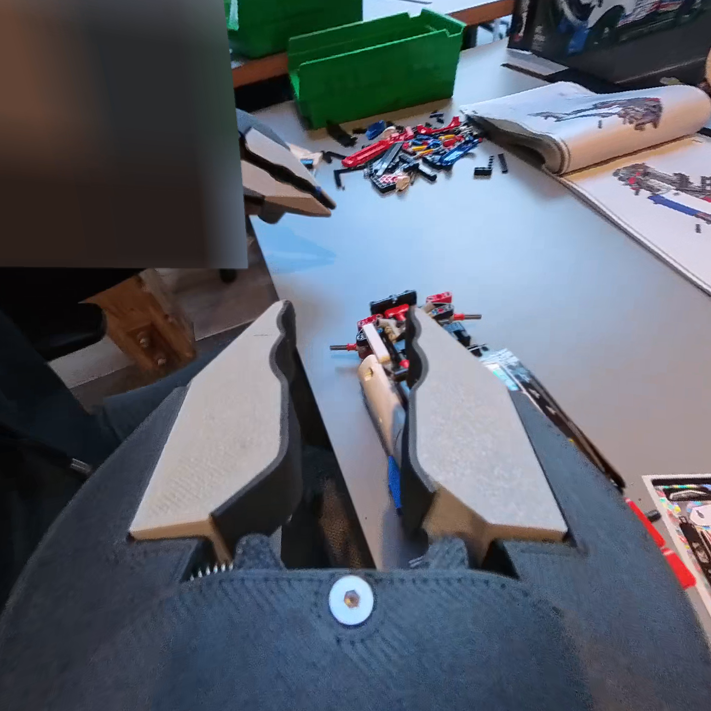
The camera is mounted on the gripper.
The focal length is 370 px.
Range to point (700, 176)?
approx. 0.41 m
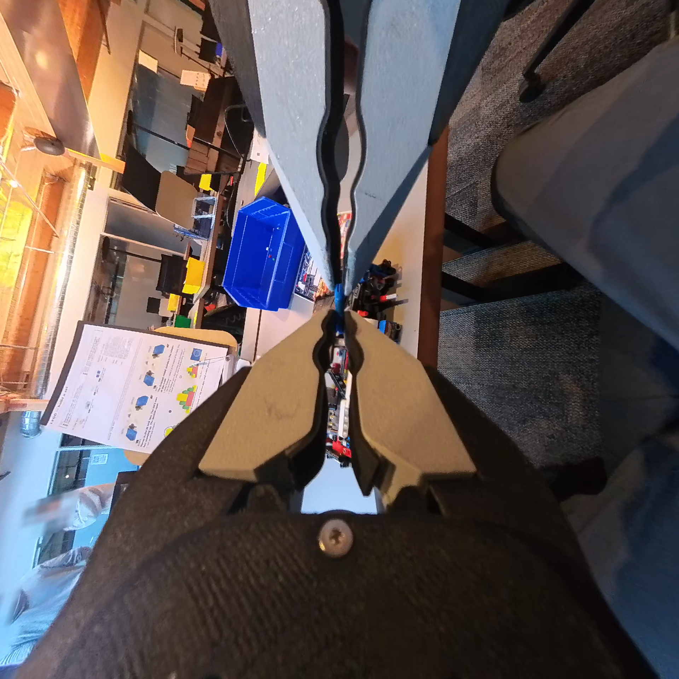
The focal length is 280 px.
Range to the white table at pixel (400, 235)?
approx. 0.34 m
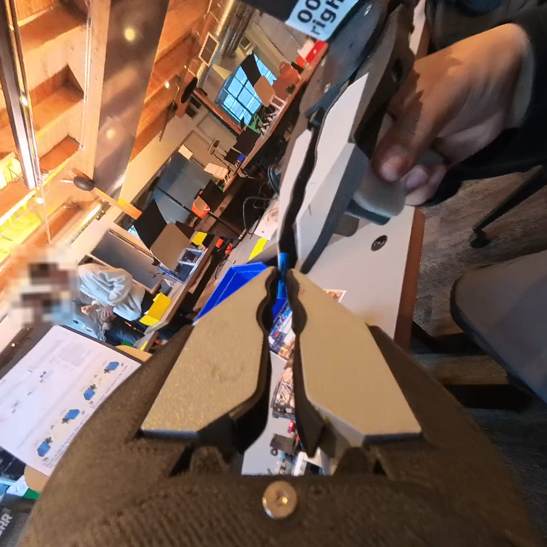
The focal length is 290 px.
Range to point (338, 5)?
approx. 0.18 m
